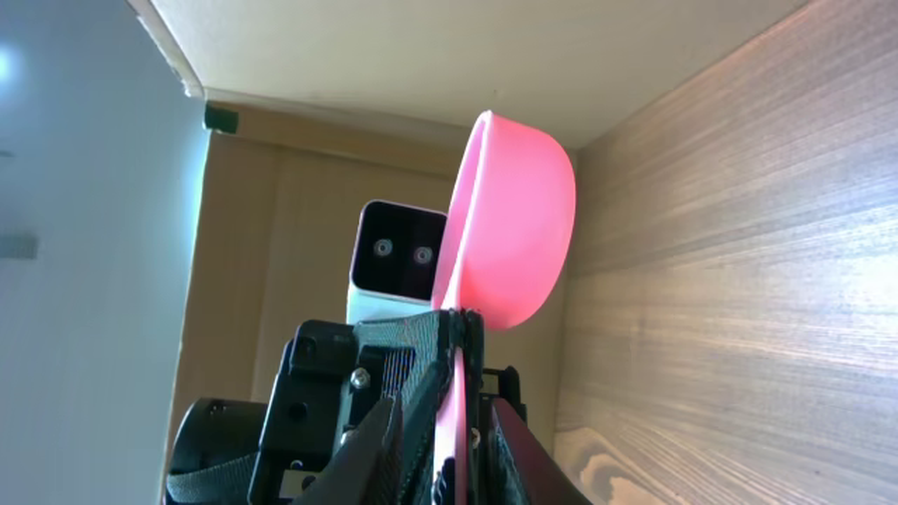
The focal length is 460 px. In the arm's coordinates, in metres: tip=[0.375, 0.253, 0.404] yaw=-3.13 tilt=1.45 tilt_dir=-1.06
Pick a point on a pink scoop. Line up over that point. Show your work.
Pink scoop: pixel (510, 225)
Going straight down, the gripper lands at: (454, 419)
Gap right in the picture ≈ 0.012 m
Gap up in the picture ≈ 0.046 m
Picture right, in the arm's axes = (cos(yaw), sin(yaw)) = (cos(-3.13), sin(-3.13)) = (-1.000, -0.012)
Picture up, in the arm's axes = (-sin(yaw), cos(yaw)) = (0.012, -1.000)
Move = gap right × picture right + gap up × picture up = 0.012 × (-1.000, -0.012) + 0.046 × (0.012, -1.000) = (-0.011, -0.046) m
Target = tip + move = (0.375, 0.253) + (-0.011, -0.046) = (0.364, 0.207) m
Length of the move = √((-0.011)² + (-0.046)²) = 0.047 m
Lined up to begin with (within 0.02 m)? 0.047 ≥ 0.02, so no
